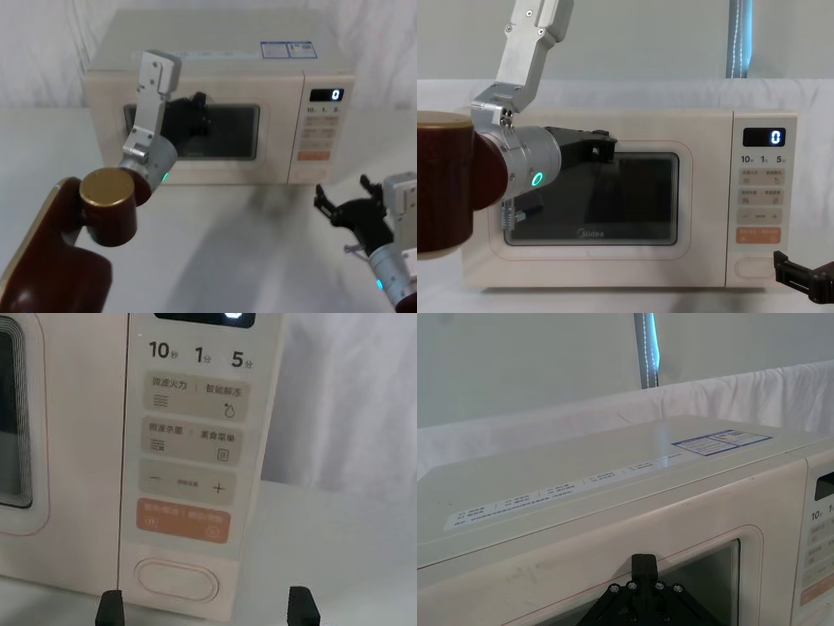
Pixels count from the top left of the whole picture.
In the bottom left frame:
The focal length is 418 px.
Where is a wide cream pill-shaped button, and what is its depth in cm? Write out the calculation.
Pixel: (176, 580)
Endpoints: (135, 570), (217, 588)
Span in the image = sqrt((217 - 135)**2 + (588 - 570)**2) = 84 px
Actual span ~ 5.7 cm
Depth = focal length * actual span / span in the image = 418 * 5.7 / 84 = 28.4 cm
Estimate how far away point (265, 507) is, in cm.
47.2
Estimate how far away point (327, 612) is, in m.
0.330
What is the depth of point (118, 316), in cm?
22.3
